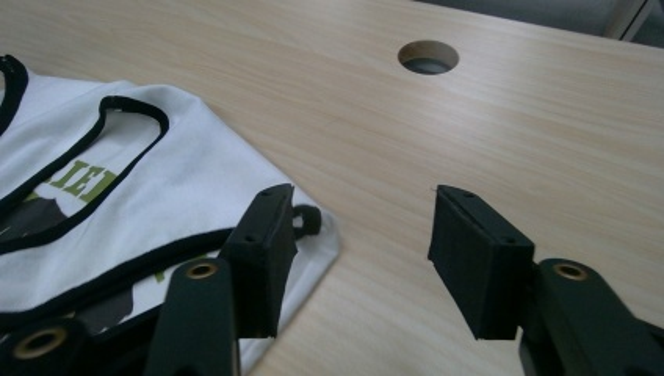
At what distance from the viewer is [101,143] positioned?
0.25m

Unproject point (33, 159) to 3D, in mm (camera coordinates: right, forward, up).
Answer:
(-215, 244, 21)

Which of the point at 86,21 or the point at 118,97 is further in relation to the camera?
the point at 86,21

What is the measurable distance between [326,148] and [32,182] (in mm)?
201

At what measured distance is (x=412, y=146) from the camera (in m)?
0.23

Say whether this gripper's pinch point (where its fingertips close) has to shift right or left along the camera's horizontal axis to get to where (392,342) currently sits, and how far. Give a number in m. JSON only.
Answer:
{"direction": "right", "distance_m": 0.020}

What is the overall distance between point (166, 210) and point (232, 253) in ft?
0.53

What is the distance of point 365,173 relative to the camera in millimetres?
218

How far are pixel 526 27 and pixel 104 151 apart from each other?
36.0 cm

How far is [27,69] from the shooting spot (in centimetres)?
30.6

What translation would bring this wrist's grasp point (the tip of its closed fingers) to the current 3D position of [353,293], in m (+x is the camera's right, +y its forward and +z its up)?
(0.002, 0.061, -0.047)

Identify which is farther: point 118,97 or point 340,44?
point 340,44

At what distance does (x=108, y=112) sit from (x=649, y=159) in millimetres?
369

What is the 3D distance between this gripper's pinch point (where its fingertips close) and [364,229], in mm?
84

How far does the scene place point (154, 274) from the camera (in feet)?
0.60

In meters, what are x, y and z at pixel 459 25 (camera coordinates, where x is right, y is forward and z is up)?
(0.117, 0.308, 0.148)

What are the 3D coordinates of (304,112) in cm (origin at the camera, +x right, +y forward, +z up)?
(-2.0, 25.5, 5.7)

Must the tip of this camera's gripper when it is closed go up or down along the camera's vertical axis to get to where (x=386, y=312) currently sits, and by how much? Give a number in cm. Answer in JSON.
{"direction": "down", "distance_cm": 5.4}

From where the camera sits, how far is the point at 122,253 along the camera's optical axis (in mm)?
192

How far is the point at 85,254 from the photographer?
0.19 meters

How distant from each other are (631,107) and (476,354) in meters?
0.21

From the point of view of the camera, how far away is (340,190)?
211 millimetres

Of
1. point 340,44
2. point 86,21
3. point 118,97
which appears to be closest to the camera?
point 118,97

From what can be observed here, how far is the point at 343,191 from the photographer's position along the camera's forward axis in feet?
0.69

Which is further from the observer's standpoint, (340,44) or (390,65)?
(340,44)

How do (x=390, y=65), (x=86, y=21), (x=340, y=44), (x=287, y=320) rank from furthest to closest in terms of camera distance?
(x=86, y=21), (x=340, y=44), (x=390, y=65), (x=287, y=320)

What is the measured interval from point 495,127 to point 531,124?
0.081ft
